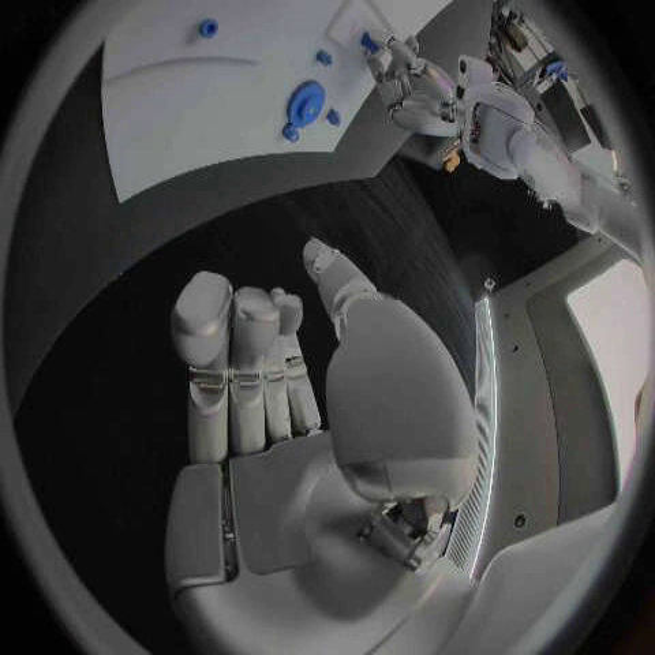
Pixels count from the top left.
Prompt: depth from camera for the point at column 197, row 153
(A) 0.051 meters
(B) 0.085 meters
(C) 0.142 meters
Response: C

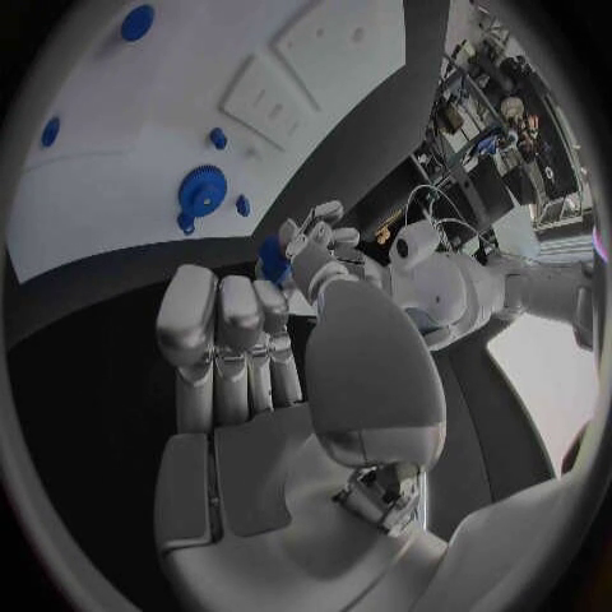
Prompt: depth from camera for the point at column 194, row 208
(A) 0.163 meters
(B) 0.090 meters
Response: A

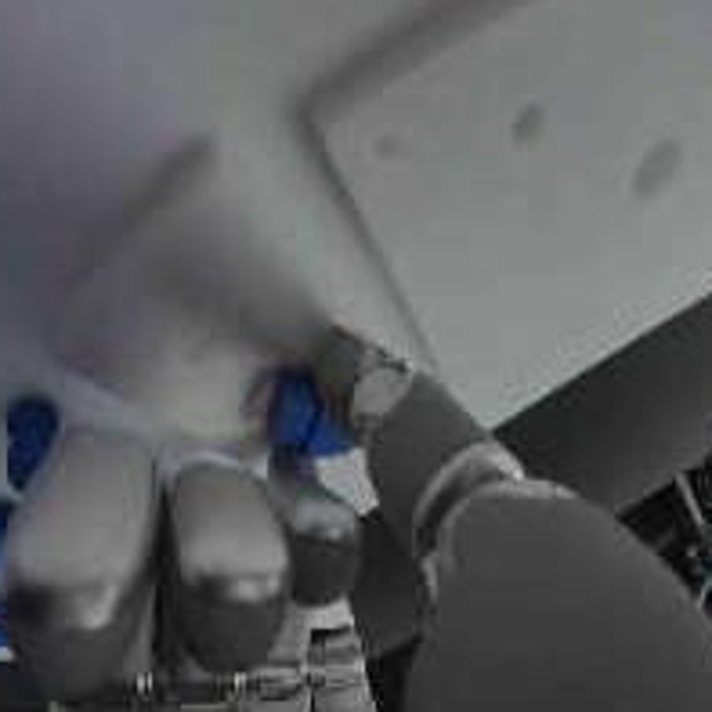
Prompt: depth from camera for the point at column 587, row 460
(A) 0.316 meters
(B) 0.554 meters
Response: A

